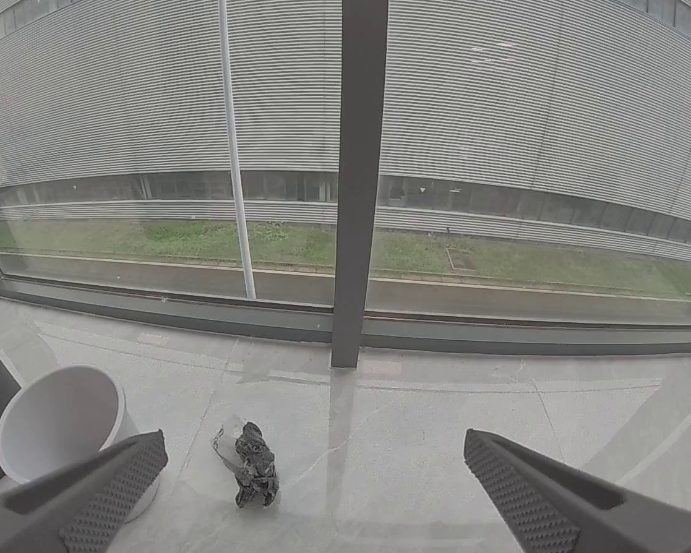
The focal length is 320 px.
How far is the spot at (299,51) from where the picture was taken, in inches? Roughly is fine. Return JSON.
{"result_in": 21}
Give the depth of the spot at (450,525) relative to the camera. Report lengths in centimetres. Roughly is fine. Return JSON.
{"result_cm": 47}
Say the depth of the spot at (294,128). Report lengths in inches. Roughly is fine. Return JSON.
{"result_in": 24}
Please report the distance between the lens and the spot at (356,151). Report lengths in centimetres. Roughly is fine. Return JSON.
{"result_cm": 47}
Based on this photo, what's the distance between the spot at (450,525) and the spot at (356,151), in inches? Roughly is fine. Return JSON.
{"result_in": 26}
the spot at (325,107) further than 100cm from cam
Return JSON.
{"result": false}
